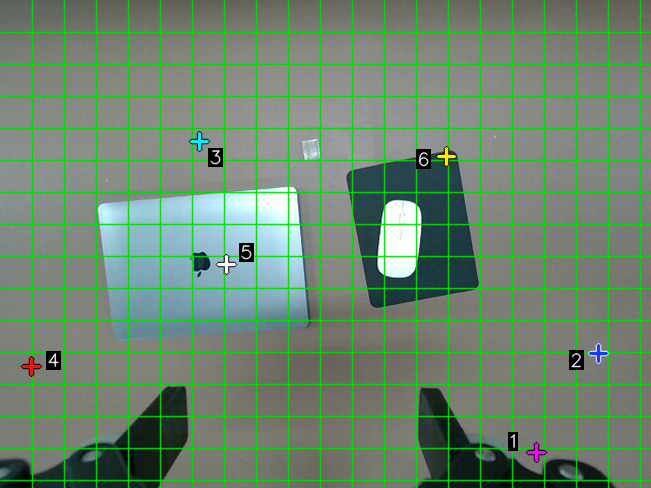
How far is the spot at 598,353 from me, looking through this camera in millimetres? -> Maybe 585 mm.
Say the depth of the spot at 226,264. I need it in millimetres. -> Roughly 586 mm from the viewpoint.
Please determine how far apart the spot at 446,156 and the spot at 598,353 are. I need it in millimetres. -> The distance is about 373 mm.
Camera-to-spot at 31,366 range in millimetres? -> That's 629 mm.
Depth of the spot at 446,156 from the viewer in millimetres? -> The depth is 568 mm.
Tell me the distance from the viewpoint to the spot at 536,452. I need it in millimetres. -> Somewhere near 602 mm.
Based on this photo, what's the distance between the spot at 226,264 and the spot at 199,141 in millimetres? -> Around 188 mm.
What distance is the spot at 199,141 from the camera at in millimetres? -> That's 583 mm.
